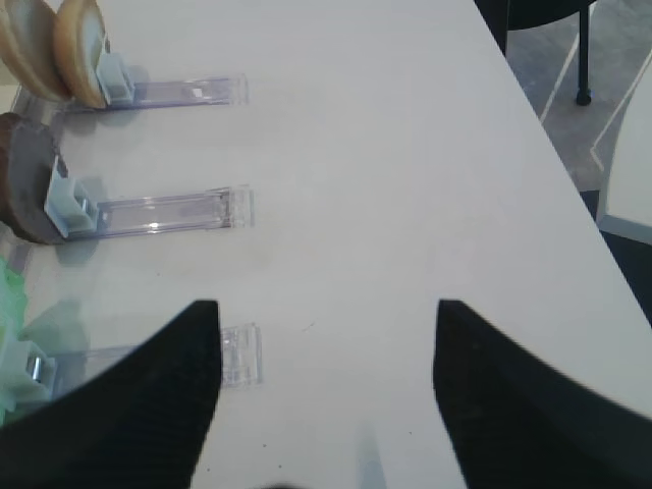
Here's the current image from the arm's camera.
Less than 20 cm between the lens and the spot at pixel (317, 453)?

No

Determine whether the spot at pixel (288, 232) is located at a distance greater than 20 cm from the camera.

Yes

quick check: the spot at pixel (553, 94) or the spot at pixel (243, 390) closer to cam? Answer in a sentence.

The spot at pixel (243, 390) is closest.

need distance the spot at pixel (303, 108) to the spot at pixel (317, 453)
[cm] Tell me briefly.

Best guess: 30.9 cm.

